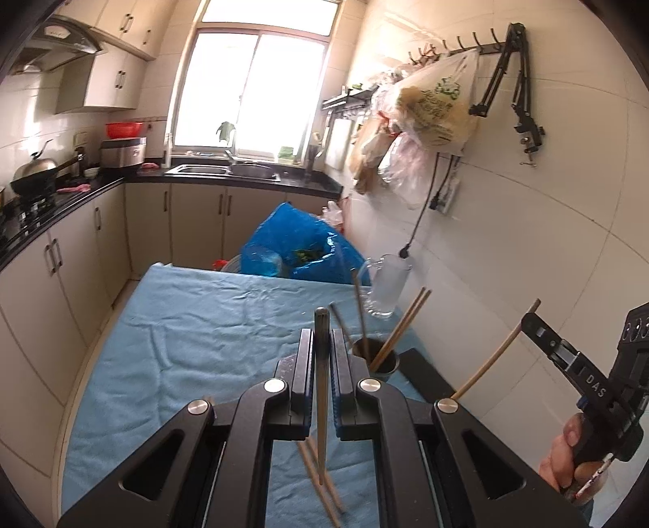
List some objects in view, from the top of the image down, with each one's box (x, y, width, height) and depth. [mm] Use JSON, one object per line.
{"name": "white plastic bag", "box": [379, 50, 100, 106], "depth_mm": 476}
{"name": "white plastic bag", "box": [378, 133, 58, 76], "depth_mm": 734}
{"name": "stainless steel sink", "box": [167, 163, 113, 19], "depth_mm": 1443}
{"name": "white plastic bag", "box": [321, 200, 23, 32], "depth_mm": 1336}
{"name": "blue plastic bag", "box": [241, 203, 123, 80], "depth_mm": 896}
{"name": "clear glass pitcher", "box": [358, 254, 54, 64], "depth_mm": 588}
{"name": "dark chopstick cup", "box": [352, 337, 47, 45], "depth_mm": 382}

